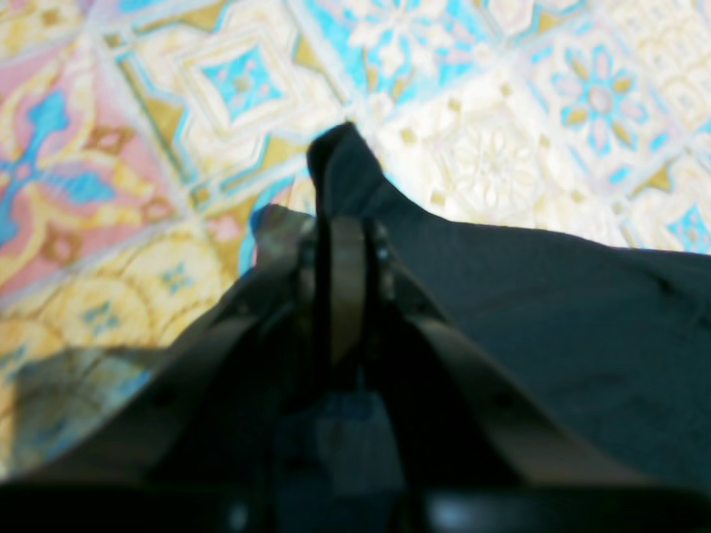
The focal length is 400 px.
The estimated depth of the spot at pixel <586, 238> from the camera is 197 mm.
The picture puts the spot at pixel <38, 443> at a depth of 124 mm.
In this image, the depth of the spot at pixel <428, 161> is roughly 190 mm.
